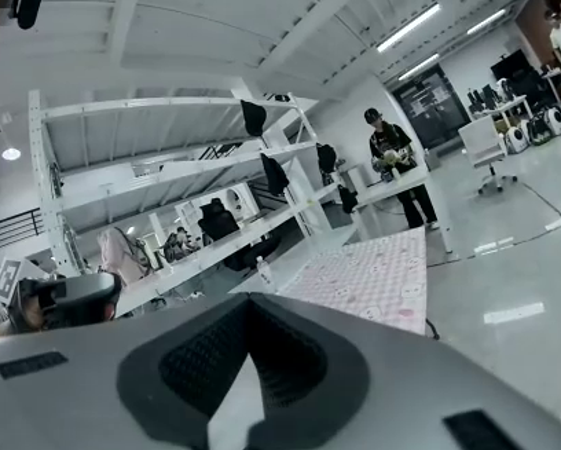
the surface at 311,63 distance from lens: 285.2 centimetres
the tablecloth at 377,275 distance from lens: 85.1 centimetres
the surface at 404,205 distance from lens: 230.3 centimetres
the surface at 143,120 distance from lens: 93.2 centimetres
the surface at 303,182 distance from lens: 222.8 centimetres
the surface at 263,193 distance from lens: 459.6 centimetres
